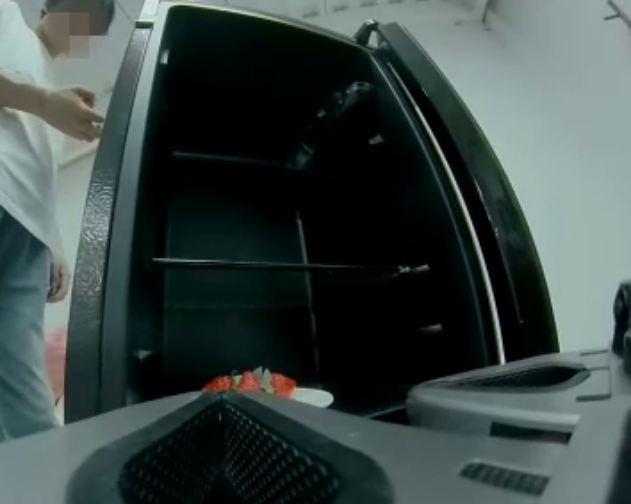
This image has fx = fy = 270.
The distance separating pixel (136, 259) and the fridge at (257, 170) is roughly 476 mm.
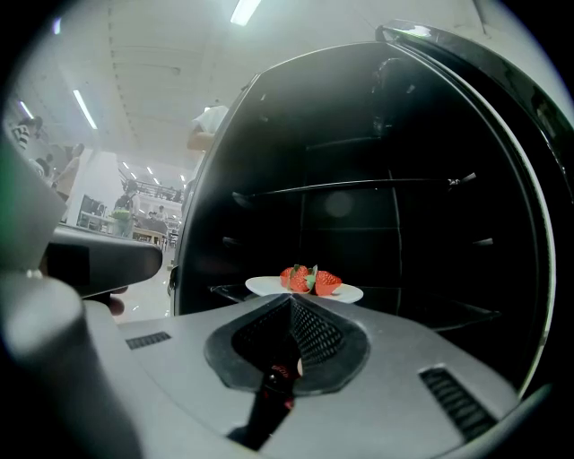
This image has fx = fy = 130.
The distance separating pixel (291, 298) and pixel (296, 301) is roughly 6 mm.
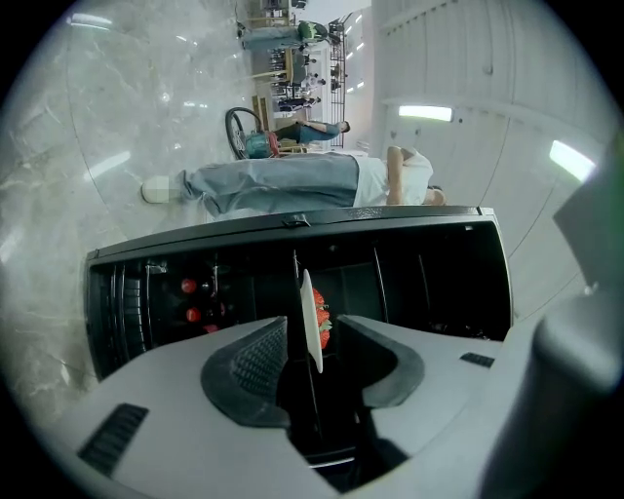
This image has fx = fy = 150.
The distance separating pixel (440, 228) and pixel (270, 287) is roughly 420 mm.
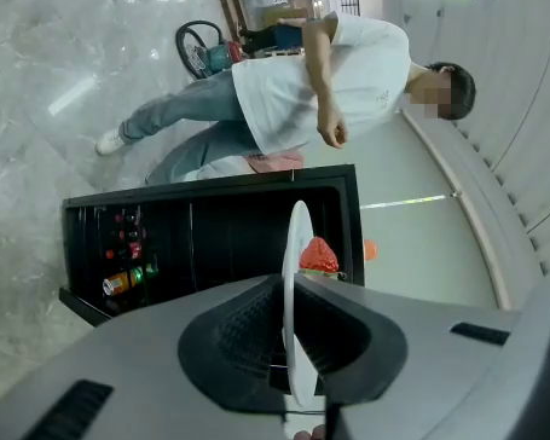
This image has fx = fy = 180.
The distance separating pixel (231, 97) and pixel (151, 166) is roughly 803 mm.
